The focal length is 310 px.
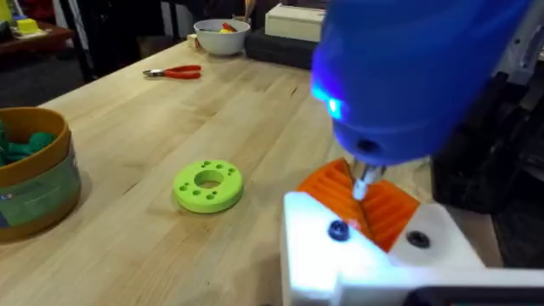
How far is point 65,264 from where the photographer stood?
0.316 metres

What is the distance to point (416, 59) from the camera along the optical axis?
0.204ft

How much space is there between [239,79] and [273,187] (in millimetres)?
387

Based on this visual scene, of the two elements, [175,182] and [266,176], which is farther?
[266,176]

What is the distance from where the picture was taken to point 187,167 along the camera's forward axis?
1.379 feet

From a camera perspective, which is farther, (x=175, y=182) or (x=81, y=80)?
(x=81, y=80)

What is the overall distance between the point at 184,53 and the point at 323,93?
868 mm

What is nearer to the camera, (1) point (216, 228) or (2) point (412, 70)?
(2) point (412, 70)

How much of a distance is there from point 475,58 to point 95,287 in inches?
13.67

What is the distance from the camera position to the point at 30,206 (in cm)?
32.1

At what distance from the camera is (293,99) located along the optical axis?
0.651 metres

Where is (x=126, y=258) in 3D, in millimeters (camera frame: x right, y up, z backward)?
(-151, -108, -326)

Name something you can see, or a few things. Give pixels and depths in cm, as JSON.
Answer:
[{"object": "bucket", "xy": [34, 174], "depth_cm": 30.8}]

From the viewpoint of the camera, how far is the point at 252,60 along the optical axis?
0.842m

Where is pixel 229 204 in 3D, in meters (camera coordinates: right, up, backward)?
(-0.050, -0.060, -0.384)

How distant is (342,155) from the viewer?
0.493m

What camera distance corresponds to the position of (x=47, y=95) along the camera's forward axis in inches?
101.26

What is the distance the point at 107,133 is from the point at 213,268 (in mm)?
329
